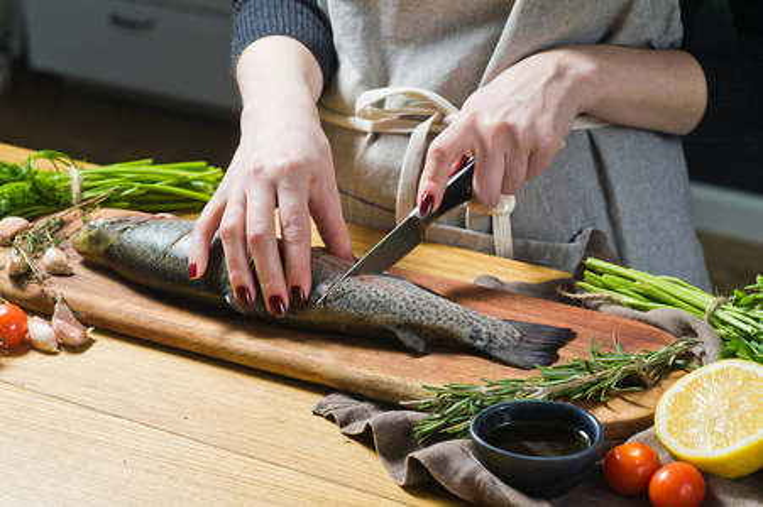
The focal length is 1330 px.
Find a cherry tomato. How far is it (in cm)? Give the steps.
Location: (630, 467)
Opposite edges: (609, 484), (653, 450)
Apparent size = √((653 − 609)² + (484 − 450)²) = 56 px
Actual size ≈ 3.5 cm
Depth = focal length × actual size / apparent size = 1330 × 3.5 / 56 = 83.1 cm
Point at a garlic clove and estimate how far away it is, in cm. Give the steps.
Location: (68, 327)
Opposite edges: (54, 308), (82, 343)
Apparent size = √((82 − 54)² + (343 − 308)²) = 45 px
Actual size ≈ 3.3 cm
Depth = focal length × actual size / apparent size = 1330 × 3.3 / 45 = 97.5 cm
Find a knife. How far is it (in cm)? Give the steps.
Location: (410, 230)
Opposite edges: (317, 303), (472, 176)
Apparent size = √((472 − 317)² + (303 − 176)²) = 200 px
Actual size ≈ 15.8 cm
Depth = focal length × actual size / apparent size = 1330 × 15.8 / 200 = 105.1 cm
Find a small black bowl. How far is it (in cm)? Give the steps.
Location: (537, 467)
Opposite edges: (472, 436), (598, 455)
Apparent size = √((598 − 472)² + (455 − 436)²) = 127 px
Actual size ≈ 7.7 cm
Depth = focal length × actual size / apparent size = 1330 × 7.7 / 127 = 80.6 cm
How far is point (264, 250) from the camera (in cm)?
98.3
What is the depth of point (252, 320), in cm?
101.4
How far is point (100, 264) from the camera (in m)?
1.095
